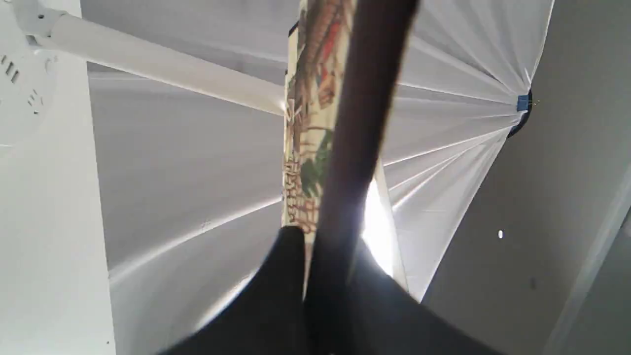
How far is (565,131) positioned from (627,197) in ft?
2.085

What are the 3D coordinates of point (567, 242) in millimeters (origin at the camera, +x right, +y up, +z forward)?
(1905, -671, 3315)

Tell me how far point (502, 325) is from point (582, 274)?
0.764 metres

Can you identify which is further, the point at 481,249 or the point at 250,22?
the point at 481,249

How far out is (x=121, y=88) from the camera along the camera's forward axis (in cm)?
131.2

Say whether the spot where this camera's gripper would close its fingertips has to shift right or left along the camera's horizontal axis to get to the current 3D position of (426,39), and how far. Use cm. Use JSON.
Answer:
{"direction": "right", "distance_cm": 35.0}

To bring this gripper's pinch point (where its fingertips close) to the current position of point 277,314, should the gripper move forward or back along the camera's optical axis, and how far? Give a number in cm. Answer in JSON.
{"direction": "back", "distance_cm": 4.7}

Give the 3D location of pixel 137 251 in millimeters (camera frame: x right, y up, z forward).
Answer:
(-582, -336, 1502)

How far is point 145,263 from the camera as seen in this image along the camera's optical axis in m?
1.524

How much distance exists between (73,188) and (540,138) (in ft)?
10.073

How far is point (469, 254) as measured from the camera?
354.3cm

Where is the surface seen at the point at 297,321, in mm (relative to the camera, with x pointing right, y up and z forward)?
(-2, -28, 73)

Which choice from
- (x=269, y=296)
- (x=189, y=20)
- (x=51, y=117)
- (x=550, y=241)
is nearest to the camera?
(x=269, y=296)

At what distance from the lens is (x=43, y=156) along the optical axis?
483 millimetres

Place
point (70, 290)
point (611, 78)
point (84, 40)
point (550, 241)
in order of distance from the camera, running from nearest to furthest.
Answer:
point (84, 40) → point (70, 290) → point (611, 78) → point (550, 241)

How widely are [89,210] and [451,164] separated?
4.053ft

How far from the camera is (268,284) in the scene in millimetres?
85

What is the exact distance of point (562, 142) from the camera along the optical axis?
9.744ft

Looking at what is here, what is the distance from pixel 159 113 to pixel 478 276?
10.117ft

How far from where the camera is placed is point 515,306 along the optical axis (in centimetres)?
363.7

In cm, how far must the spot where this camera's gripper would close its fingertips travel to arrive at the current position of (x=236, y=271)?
155.3

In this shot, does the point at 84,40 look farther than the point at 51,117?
No

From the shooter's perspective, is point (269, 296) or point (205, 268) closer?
point (269, 296)

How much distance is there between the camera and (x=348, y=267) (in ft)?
0.302

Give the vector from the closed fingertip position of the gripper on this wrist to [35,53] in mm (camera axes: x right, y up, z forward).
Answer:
(-244, 116, 272)

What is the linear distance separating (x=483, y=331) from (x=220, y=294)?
283.8 centimetres

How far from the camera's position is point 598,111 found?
2780mm
